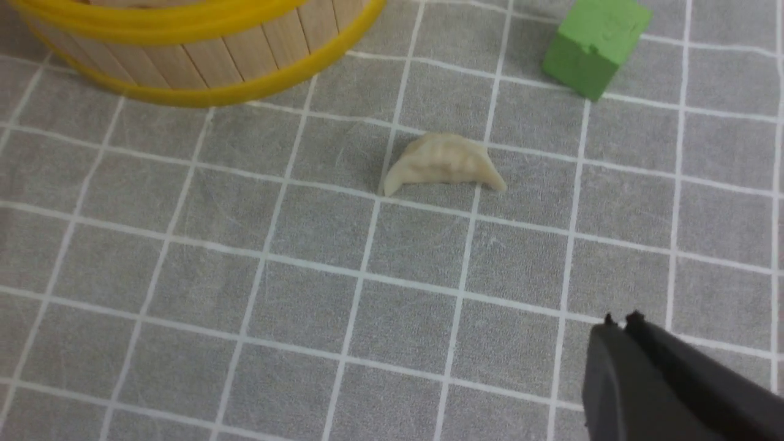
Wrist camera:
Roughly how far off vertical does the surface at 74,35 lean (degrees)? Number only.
3
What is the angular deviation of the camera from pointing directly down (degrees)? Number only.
18
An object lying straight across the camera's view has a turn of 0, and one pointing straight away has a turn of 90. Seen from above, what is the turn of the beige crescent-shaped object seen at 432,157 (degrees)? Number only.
2
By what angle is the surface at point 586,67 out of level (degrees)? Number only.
90
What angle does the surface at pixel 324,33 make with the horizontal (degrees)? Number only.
88
